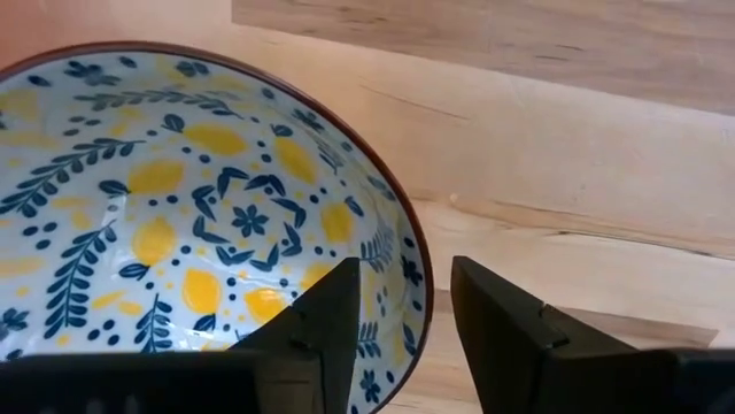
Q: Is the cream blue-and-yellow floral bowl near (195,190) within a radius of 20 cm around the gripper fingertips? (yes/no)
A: yes
